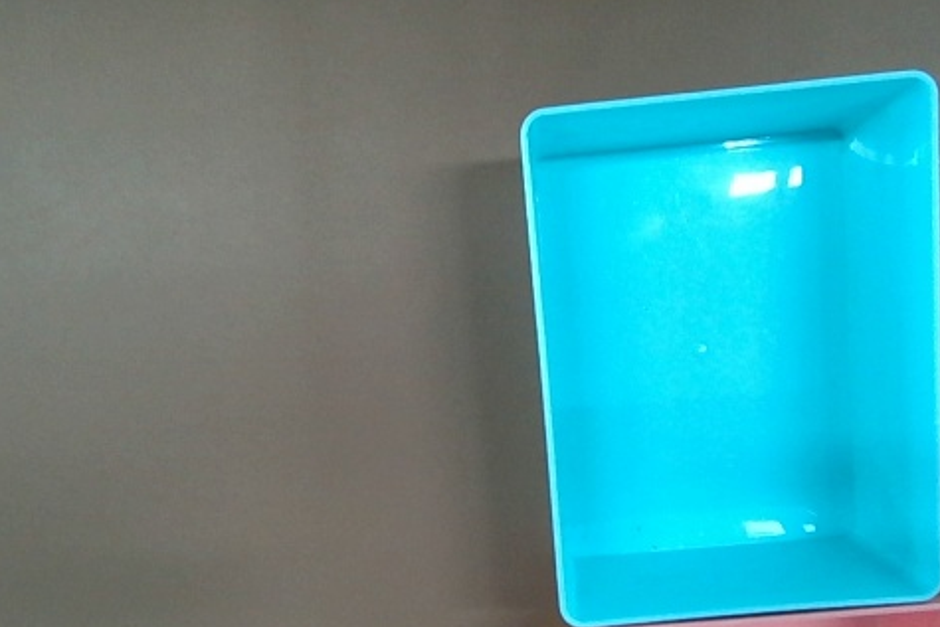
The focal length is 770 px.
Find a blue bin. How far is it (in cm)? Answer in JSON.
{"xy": [735, 244], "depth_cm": 54.1}
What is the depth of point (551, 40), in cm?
52.6
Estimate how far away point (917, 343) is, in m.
0.462
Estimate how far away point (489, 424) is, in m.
0.567
